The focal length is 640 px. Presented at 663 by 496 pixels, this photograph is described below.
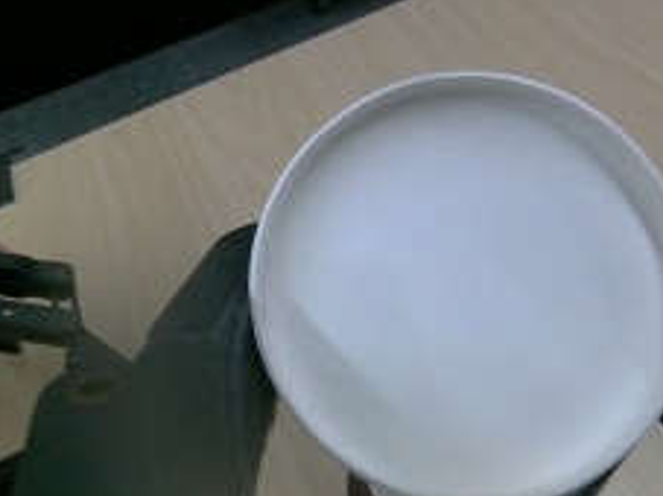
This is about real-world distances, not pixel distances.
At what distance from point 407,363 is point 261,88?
0.41 meters

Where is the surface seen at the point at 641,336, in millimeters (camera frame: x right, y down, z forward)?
(38, 11, 74)

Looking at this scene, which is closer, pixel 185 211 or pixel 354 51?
pixel 185 211

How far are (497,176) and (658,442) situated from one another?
0.832 ft

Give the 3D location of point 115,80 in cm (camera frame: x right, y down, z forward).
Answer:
(-45.6, -35.9, 139.2)

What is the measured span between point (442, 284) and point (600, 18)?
43.0 centimetres

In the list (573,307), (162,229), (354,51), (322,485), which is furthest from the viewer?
(354,51)

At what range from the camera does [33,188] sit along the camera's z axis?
45.2 centimetres

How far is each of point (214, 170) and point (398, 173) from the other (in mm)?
357

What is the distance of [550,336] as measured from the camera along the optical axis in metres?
0.08

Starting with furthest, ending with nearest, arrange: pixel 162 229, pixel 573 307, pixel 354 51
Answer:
pixel 354 51, pixel 162 229, pixel 573 307

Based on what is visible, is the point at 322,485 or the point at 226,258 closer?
the point at 226,258

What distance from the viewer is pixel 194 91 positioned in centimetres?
47.4

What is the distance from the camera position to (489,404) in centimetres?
7.5

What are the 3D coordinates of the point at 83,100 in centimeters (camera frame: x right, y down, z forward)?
(-51.5, -31.0, 137.6)

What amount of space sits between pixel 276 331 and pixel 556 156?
42 millimetres

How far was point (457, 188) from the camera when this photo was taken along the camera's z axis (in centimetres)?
8.1

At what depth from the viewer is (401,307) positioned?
0.08 meters

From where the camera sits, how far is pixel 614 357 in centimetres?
7.4

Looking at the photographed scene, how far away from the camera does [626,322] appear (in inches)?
2.94

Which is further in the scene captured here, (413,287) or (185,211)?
(185,211)

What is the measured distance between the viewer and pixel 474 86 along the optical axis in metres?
0.08
